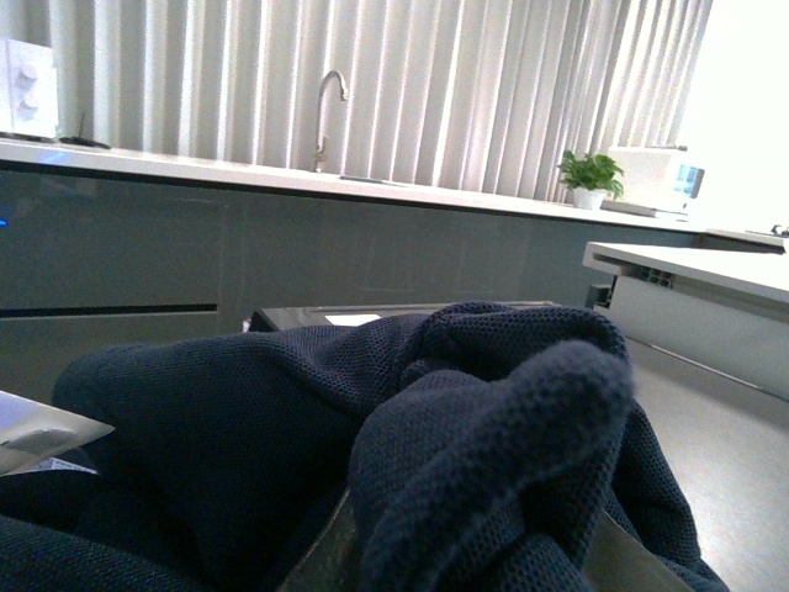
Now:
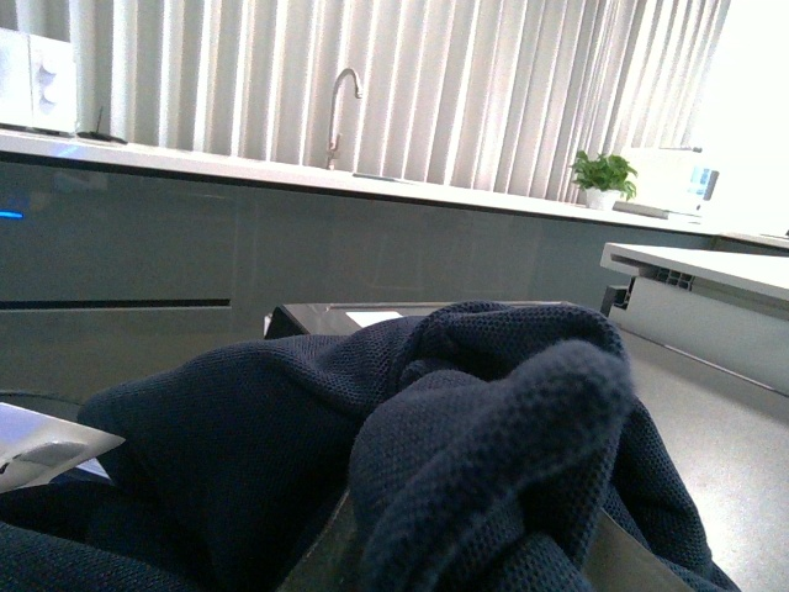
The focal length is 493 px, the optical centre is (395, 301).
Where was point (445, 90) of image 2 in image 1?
[432, 92]
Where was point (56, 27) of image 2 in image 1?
[36, 33]
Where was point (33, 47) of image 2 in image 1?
[13, 52]
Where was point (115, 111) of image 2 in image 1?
[98, 116]
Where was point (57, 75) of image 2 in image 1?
[37, 81]
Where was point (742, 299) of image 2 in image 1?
[722, 296]
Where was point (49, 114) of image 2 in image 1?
[30, 119]
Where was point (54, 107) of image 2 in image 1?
[35, 113]
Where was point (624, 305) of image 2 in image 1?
[606, 303]
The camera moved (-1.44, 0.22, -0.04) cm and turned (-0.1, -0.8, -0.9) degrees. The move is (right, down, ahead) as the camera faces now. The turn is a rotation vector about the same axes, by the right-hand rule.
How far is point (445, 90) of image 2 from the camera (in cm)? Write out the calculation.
Match in image 1: (432, 92)
Lens distortion: small
Without the rotation = (432, 92) rotated by (0.1, 0.8, 0.9) degrees = (442, 91)
Shift in x = 442 − 445 = -3 px, too small to triangulate
Depth by eye ≈ 225.5 cm
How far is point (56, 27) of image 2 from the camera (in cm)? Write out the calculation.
Match in image 1: (36, 33)
Lens distortion: small
Without the rotation = (36, 33) rotated by (0.1, 0.8, 0.9) degrees = (50, 29)
Shift in x = 50 − 56 = -6 px, too small to triangulate
Depth by eye ≈ 148.1 cm
